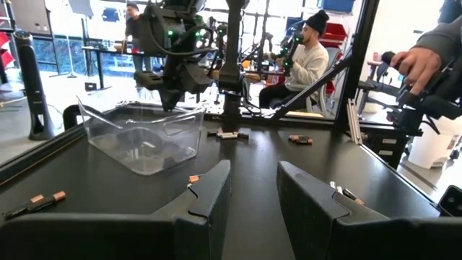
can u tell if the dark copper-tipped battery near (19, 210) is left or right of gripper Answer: Left
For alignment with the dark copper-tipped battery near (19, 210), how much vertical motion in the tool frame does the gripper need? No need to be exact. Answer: 16 cm down
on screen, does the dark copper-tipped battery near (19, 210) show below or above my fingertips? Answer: Below
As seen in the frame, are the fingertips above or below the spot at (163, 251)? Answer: Above
